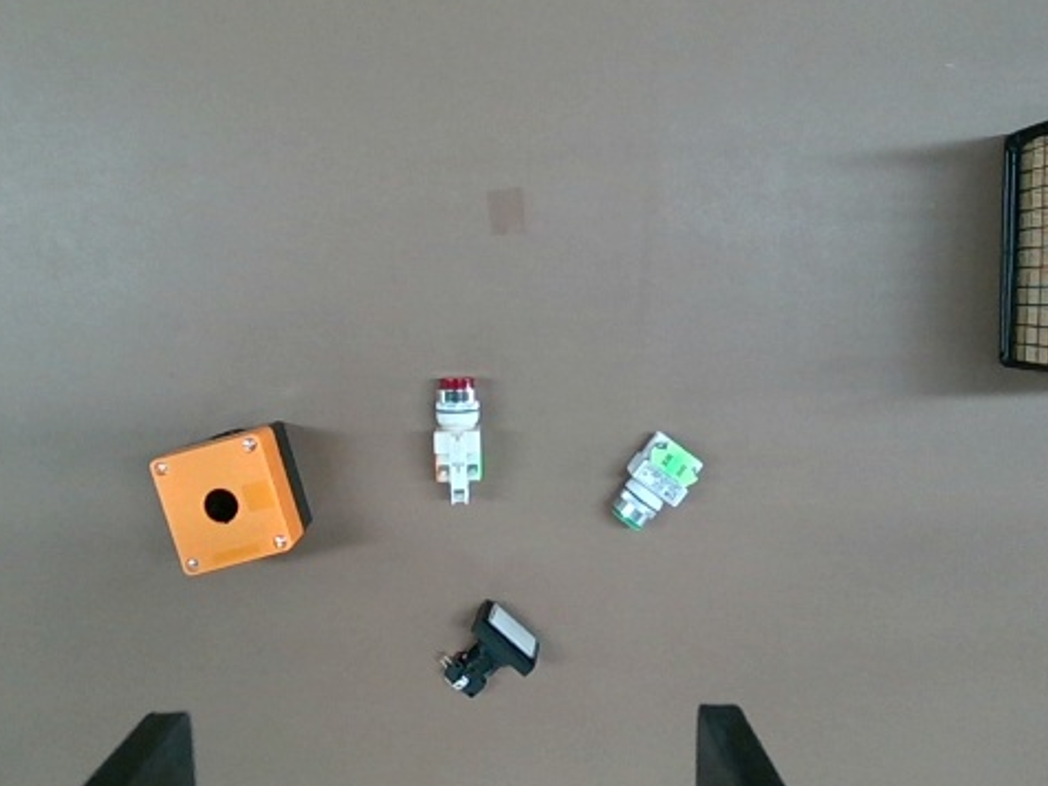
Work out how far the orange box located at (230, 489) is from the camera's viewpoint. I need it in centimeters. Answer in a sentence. The orange box located at (230, 489) lies at roughly 53.1 cm from the camera.
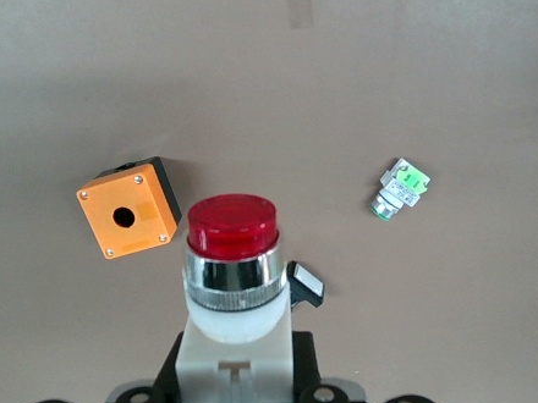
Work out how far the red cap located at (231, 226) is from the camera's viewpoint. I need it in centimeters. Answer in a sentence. The red cap located at (231, 226) lies at roughly 11.7 cm from the camera.
